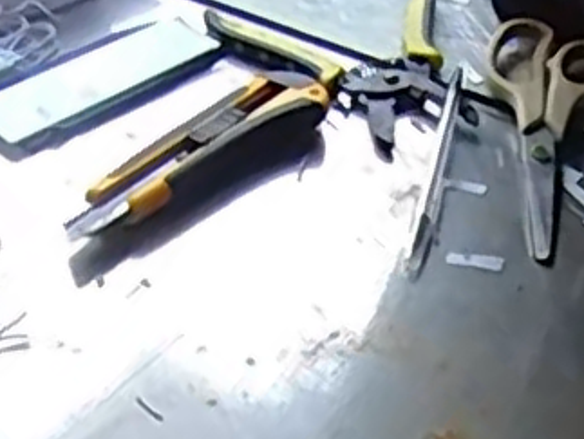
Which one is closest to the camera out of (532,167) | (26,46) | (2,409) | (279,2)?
(2,409)

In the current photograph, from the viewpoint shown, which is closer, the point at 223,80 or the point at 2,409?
the point at 2,409

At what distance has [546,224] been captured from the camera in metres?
0.487

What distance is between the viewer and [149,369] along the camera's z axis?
41.6cm

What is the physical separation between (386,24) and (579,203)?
0.615ft

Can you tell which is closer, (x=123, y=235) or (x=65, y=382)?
(x=65, y=382)

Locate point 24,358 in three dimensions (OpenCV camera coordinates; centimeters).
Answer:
(-10.2, 5.3, 41.8)

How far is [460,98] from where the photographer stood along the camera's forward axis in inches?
21.64

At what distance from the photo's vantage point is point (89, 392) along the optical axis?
406 mm

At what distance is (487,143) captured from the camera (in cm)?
53.9

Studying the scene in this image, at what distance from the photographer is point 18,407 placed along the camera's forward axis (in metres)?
0.402

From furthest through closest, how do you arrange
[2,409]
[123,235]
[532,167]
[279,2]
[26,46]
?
[279,2] > [26,46] > [532,167] > [123,235] > [2,409]

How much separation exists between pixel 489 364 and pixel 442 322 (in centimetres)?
2.7

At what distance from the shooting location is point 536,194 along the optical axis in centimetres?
50.2

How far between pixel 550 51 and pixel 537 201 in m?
0.128

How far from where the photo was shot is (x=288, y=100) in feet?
1.756

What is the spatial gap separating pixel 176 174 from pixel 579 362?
0.639 feet

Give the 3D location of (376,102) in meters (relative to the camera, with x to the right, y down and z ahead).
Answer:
(0.045, -0.062, 0.559)

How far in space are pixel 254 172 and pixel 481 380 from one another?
15.7 centimetres

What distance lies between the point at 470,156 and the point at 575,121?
0.066 metres

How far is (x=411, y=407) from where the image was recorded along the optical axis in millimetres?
405

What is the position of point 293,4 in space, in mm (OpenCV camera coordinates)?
(1, -134, 660)

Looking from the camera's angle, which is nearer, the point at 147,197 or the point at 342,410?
the point at 342,410
